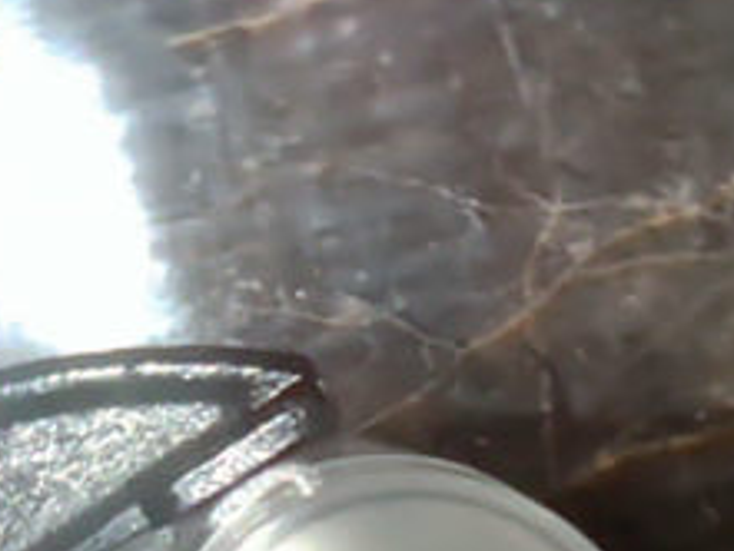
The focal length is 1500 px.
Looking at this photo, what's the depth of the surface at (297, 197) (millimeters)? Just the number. 273
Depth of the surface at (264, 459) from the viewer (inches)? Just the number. 9.8
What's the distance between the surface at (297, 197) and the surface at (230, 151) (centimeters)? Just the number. 1.5
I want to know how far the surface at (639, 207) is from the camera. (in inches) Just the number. 11.0
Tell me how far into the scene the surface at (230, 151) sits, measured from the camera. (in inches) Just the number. 10.7
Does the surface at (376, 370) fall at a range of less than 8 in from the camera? no
